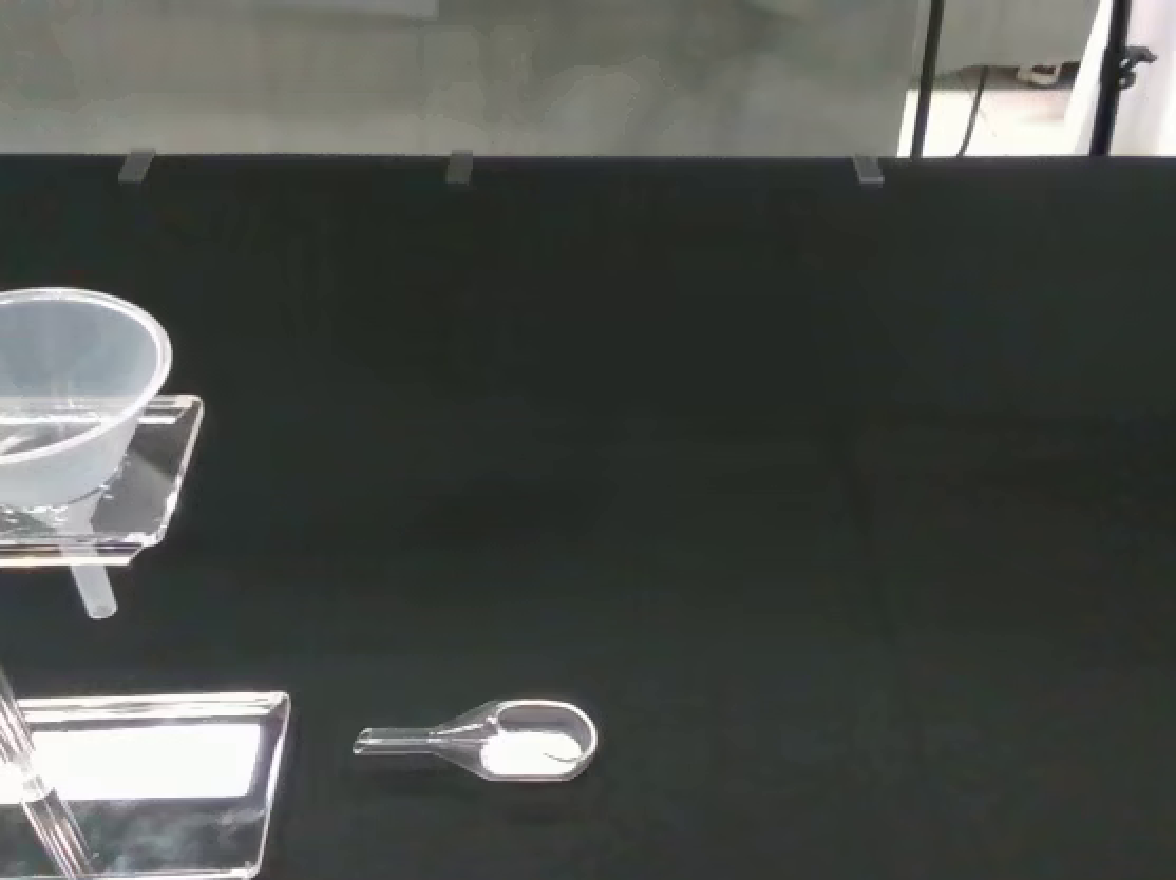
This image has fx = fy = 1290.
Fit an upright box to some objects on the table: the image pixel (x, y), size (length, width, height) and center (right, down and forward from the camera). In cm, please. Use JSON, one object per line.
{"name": "clear plastic scoop", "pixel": [522, 739], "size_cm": [10.5, 2.9, 1.8], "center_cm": [-5.0, 13.5, 57.3]}

